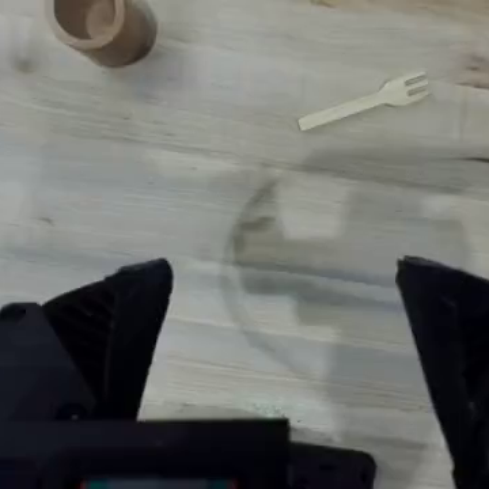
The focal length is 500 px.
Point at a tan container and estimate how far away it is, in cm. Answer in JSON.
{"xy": [120, 21], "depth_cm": 35.8}
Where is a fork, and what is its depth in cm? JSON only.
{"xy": [404, 90], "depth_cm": 41.2}
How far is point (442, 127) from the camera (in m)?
0.418
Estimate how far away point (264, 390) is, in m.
0.447
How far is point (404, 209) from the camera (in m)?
0.427
